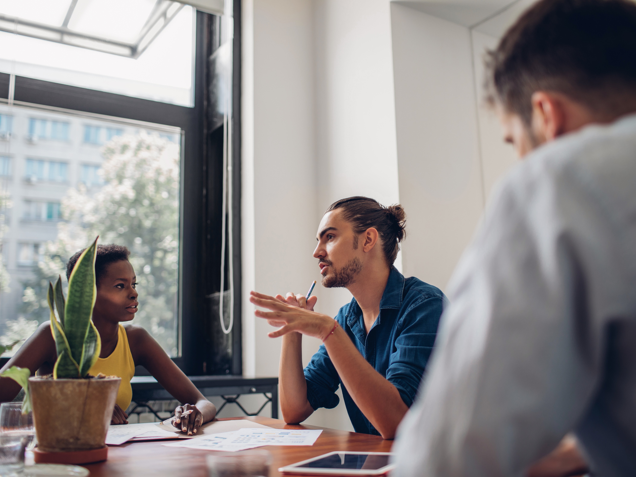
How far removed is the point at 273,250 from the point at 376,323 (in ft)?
3.30

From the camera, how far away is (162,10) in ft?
8.80

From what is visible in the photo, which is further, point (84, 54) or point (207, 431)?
point (84, 54)

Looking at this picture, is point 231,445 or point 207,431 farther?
point 207,431

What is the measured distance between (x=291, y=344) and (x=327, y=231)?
1.41 ft

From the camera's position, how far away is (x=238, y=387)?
2.15m

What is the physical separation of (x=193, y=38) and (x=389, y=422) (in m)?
2.41

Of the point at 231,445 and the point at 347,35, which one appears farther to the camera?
the point at 347,35

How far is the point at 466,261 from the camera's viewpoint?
40cm

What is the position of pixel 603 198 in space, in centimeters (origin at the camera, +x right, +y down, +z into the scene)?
(19, -3, 35)

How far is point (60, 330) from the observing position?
0.90 meters

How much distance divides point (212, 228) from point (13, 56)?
1.20 meters

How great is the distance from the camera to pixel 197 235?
2.69m

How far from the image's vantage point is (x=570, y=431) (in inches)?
15.2

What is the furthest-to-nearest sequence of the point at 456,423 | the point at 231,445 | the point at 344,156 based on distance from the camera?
the point at 344,156 → the point at 231,445 → the point at 456,423

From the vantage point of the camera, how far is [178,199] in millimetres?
2682

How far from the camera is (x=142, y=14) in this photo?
2648mm

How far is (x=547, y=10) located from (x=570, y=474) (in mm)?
511

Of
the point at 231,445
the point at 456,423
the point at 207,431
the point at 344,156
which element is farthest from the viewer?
the point at 344,156

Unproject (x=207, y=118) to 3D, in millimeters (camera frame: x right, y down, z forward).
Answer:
(-608, -657, 2806)

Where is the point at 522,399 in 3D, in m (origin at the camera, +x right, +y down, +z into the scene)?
(0.13, 0.10, 0.34)

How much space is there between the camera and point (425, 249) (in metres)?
2.17

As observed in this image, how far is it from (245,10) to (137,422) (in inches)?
82.5
